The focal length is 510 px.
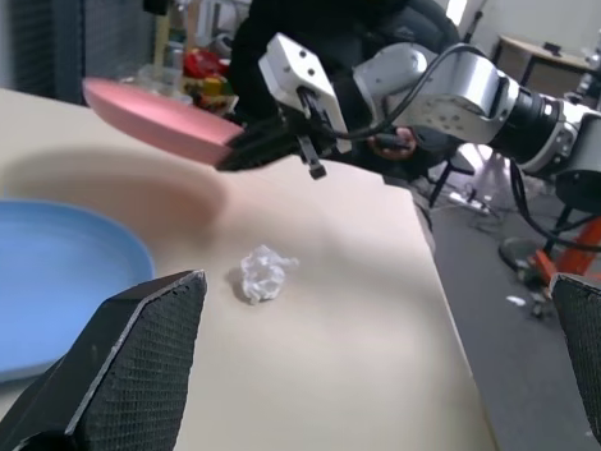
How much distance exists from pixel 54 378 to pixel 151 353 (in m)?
0.016

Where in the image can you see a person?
(344,32)

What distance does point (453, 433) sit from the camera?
34.1 cm

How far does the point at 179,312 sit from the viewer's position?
0.298 feet

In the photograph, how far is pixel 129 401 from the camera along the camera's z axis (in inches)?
2.71

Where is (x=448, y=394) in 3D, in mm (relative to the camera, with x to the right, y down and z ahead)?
(114, 130, 374)

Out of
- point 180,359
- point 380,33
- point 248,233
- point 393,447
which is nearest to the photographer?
point 180,359

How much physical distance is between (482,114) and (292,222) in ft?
0.741

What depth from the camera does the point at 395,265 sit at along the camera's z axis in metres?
0.523

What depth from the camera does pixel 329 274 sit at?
1.561 feet

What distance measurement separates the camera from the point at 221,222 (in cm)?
51.0

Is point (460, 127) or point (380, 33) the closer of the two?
point (460, 127)

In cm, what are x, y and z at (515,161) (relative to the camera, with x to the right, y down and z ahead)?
(20.0, -5.9, 45.3)

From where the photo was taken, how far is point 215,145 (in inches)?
17.15

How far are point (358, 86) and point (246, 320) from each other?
8.59 inches

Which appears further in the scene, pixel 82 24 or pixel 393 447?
pixel 82 24

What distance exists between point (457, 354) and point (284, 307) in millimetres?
153

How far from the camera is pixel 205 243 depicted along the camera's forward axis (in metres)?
0.472
